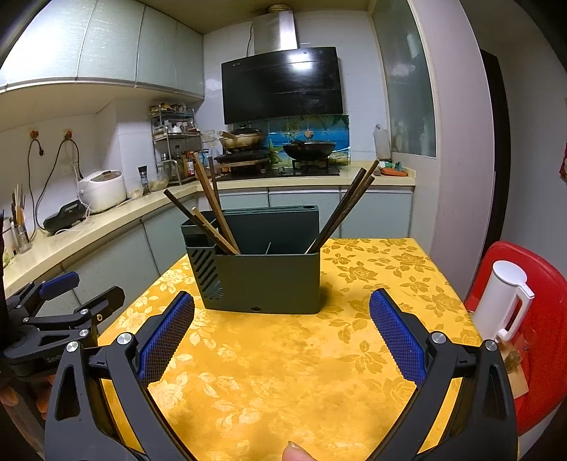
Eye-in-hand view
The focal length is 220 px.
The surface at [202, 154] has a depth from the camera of 151 centimetres.
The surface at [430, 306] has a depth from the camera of 31 centimetres.
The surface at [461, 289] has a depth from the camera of 78 centimetres.
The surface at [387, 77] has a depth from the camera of 108 centimetres.
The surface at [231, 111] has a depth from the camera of 139 centimetres.
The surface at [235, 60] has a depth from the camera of 121 centimetres.
